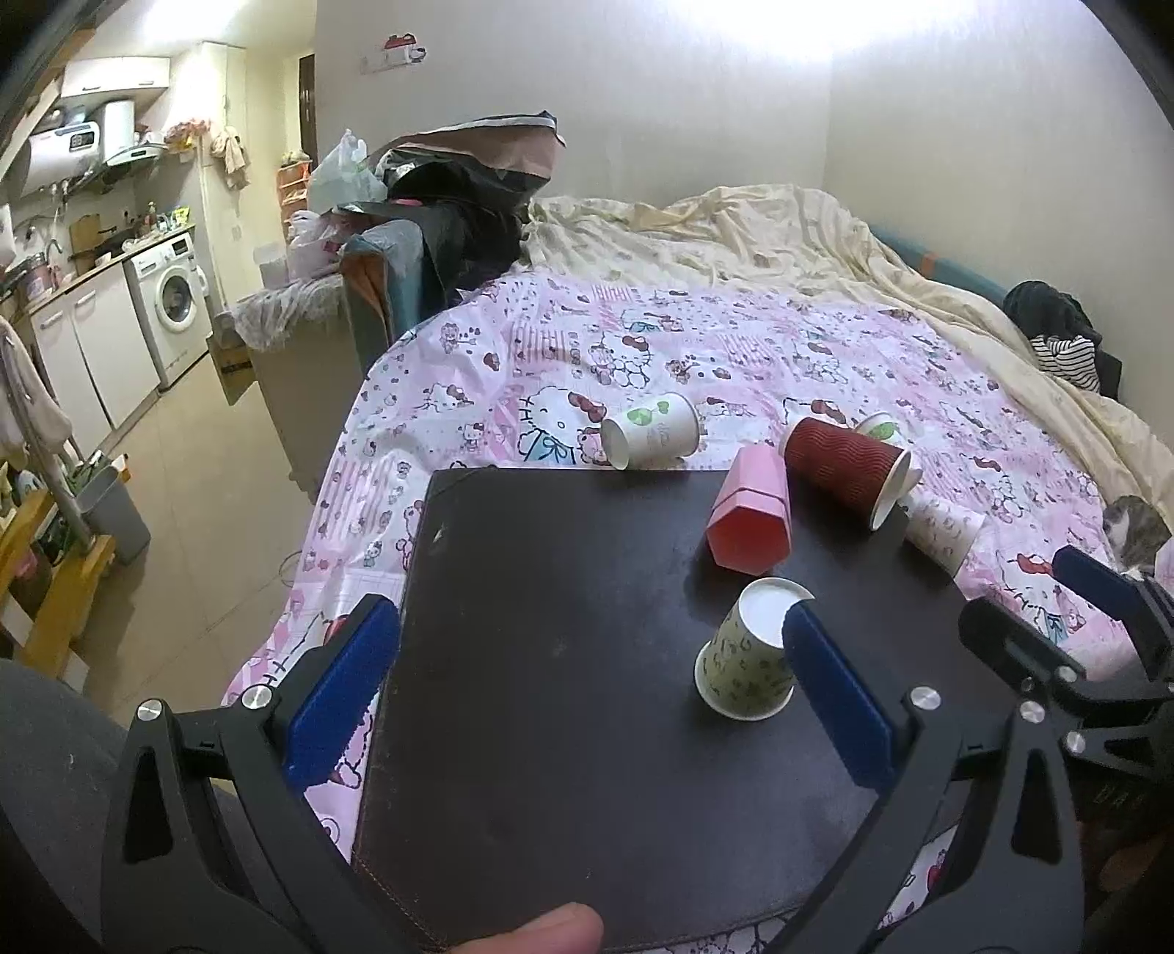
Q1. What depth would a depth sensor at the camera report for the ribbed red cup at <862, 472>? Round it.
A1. 37cm

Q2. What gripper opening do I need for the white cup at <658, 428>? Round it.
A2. 6cm

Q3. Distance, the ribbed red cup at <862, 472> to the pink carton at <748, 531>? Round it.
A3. 15cm

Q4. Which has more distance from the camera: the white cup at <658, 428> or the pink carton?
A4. The white cup

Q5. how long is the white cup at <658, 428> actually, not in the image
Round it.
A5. 10cm

